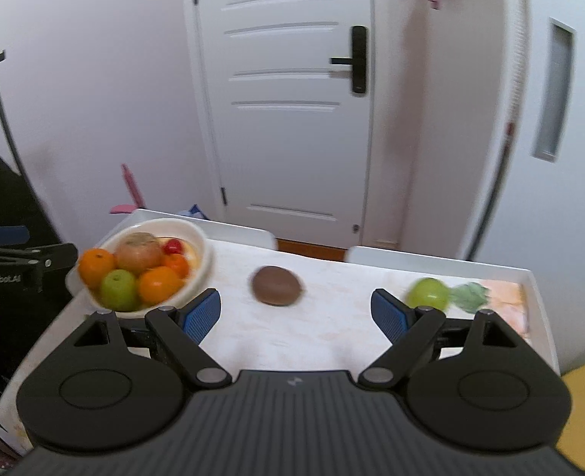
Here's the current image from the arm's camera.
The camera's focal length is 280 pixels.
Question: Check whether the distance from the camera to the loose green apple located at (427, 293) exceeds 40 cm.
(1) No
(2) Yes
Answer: (1) No

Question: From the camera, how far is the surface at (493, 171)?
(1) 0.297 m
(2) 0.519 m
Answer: (1) 0.297 m

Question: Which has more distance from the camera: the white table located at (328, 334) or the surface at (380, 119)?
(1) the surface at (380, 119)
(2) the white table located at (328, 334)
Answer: (1) the surface at (380, 119)

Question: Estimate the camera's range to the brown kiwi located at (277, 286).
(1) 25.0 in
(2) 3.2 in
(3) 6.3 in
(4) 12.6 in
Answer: (4) 12.6 in

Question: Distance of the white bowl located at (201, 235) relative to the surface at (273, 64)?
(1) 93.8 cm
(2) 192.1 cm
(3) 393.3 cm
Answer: (1) 93.8 cm

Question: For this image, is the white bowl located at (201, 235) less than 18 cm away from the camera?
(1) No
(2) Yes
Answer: (1) No

